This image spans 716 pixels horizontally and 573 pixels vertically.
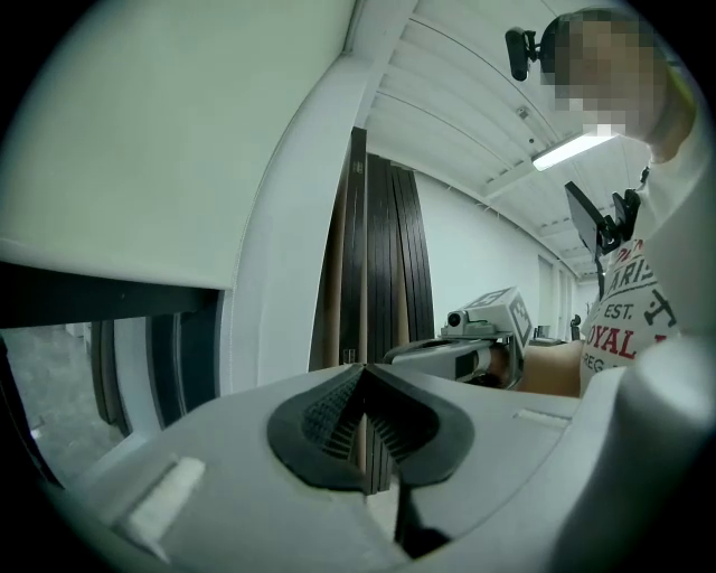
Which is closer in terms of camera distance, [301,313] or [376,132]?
[301,313]

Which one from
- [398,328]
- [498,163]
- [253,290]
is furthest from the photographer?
[498,163]

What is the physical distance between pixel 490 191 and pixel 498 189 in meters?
0.133

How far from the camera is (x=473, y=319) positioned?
19.1 centimetres

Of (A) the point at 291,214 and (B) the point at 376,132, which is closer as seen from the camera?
(A) the point at 291,214

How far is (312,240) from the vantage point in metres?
0.445

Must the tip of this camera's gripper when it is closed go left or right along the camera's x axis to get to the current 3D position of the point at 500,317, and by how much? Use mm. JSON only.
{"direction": "right", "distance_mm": 149}

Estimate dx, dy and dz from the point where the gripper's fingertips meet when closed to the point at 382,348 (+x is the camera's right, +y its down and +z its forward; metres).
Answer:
(0.083, 0.196, 0.522)

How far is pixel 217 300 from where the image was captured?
35.1cm

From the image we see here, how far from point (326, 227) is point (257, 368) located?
42.7cm

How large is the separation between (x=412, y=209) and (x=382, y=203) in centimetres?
15.2

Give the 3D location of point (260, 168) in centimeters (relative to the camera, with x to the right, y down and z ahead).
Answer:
(-28.9, -34.2, 39.7)

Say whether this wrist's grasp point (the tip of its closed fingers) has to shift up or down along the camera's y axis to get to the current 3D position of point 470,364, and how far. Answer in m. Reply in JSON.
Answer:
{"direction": "down", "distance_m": 0.022}

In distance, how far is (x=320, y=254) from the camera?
17.64 inches

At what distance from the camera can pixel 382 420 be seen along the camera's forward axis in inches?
3.30

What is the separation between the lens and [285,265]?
42.2cm

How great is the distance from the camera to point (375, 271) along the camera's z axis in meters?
0.651

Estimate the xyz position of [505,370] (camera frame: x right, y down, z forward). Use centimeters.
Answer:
(16.1, 9.5, 13.9)

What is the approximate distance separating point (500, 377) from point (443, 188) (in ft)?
8.379

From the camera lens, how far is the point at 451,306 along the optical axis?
183.7 cm

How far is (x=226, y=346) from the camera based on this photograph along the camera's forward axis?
1.189ft

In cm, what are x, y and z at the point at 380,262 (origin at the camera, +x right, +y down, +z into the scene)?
(8.7, -8.9, 66.1)

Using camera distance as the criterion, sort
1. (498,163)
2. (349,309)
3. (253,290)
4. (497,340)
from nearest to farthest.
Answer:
(497,340)
(253,290)
(349,309)
(498,163)

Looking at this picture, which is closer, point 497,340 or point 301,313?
point 497,340

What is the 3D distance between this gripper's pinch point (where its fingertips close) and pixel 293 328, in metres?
0.358

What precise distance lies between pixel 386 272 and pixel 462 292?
1707 mm

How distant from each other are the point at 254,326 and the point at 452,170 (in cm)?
265.0
